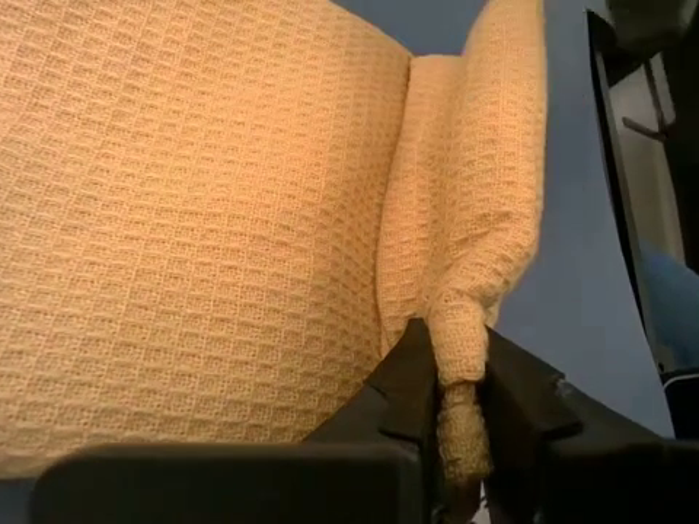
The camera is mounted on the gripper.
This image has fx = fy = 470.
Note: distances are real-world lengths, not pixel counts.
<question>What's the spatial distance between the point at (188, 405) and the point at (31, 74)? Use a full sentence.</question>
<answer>The distance separating the point at (188, 405) and the point at (31, 74) is roughly 0.07 m.</answer>
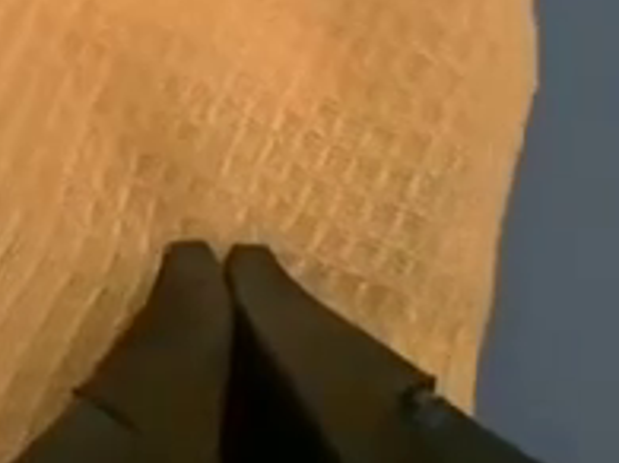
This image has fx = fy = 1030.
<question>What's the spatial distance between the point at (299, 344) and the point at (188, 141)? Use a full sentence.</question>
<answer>The distance separating the point at (299, 344) and the point at (188, 141) is roughly 0.03 m.</answer>
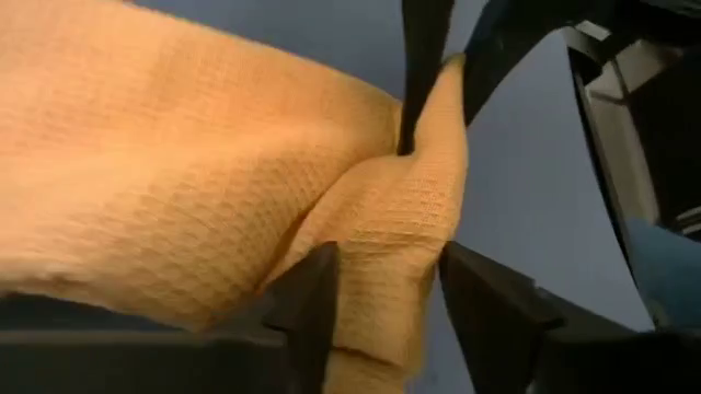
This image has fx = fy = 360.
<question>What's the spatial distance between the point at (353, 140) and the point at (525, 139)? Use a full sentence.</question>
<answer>The distance separating the point at (353, 140) and the point at (525, 139) is roughly 0.11 m.</answer>
